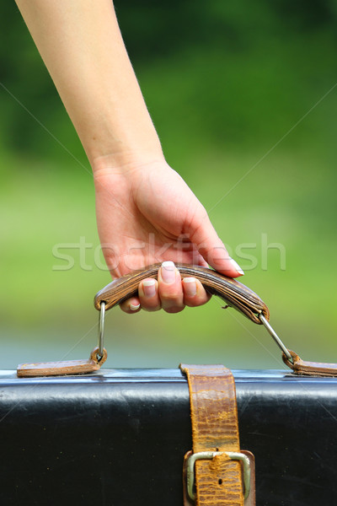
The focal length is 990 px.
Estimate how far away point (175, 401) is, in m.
0.677
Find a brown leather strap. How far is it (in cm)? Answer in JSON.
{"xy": [214, 435], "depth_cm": 66.6}
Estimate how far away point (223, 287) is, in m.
0.741
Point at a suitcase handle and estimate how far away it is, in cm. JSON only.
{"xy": [208, 282], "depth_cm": 74.7}
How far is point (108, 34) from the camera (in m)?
0.891
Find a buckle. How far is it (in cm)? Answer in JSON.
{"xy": [211, 456], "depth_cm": 66.2}
